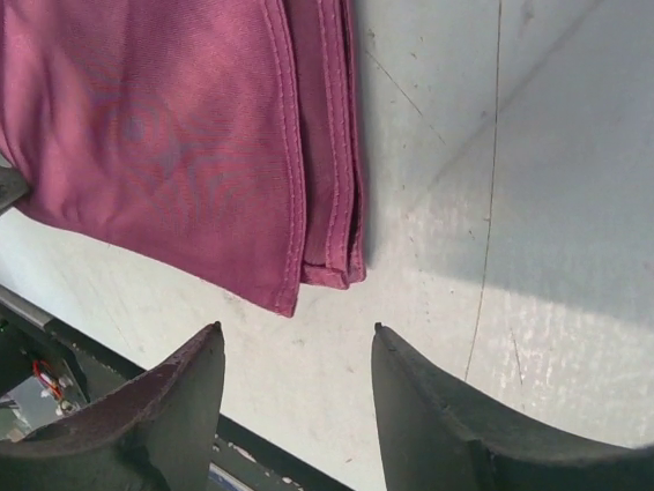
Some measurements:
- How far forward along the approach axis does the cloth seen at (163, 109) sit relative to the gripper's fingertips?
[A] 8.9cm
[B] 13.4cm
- A
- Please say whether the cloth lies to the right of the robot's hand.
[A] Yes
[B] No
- B
